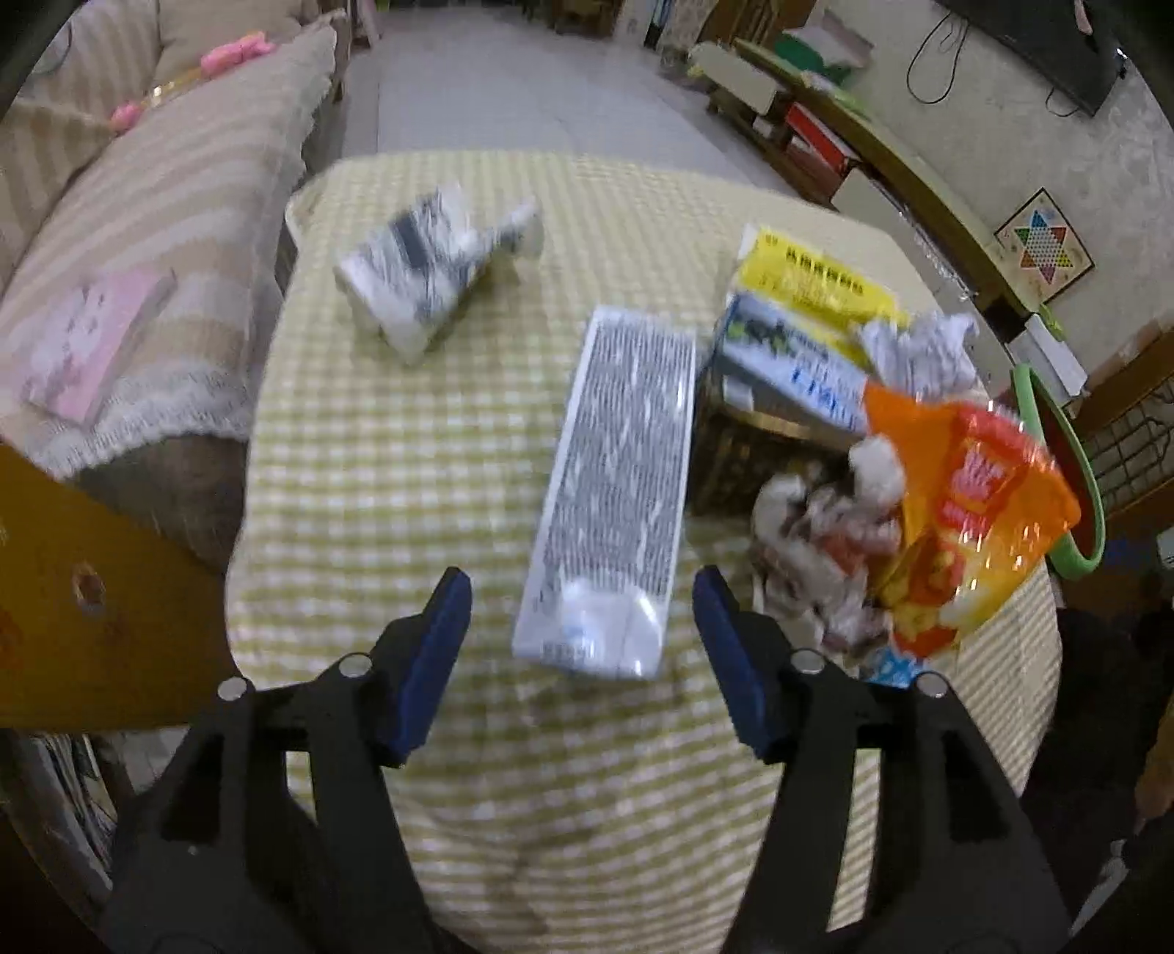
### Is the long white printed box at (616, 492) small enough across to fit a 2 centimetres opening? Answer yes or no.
No

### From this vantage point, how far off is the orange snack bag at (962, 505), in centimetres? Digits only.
12.3

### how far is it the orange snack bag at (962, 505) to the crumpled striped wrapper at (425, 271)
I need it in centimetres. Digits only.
22.4

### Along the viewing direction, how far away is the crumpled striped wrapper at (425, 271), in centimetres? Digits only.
16.0

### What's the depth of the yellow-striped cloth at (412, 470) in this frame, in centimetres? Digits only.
16.1

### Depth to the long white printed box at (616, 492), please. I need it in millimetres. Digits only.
118

